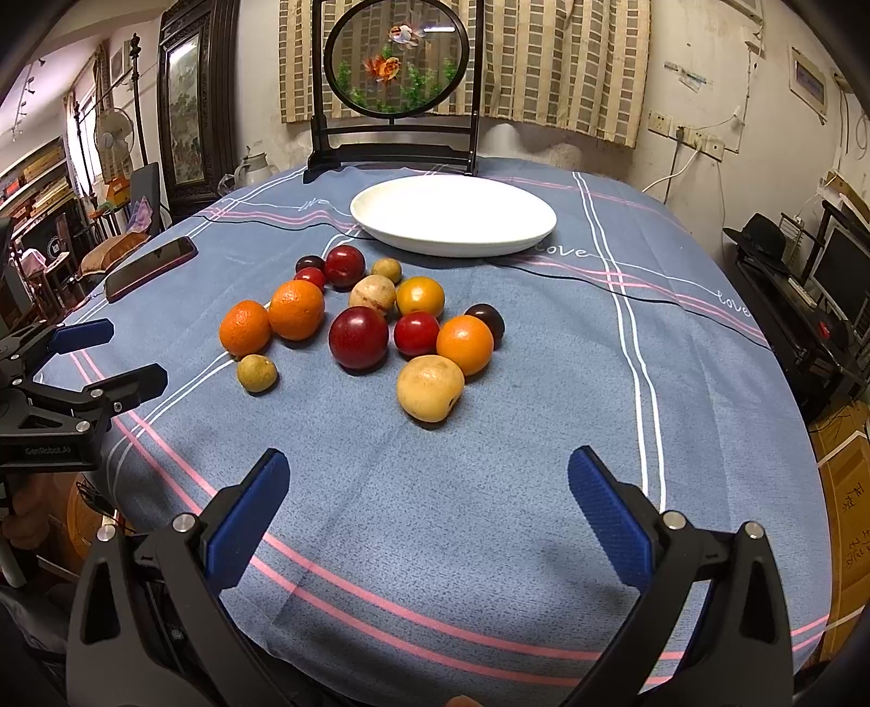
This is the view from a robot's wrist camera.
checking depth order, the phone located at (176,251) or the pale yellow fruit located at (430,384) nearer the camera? pale yellow fruit
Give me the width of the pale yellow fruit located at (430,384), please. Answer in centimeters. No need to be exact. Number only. 4
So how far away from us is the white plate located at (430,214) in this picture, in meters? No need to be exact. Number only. 0.42
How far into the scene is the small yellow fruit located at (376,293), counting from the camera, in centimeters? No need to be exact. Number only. 24
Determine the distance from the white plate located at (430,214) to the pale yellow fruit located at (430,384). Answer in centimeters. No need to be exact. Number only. 31
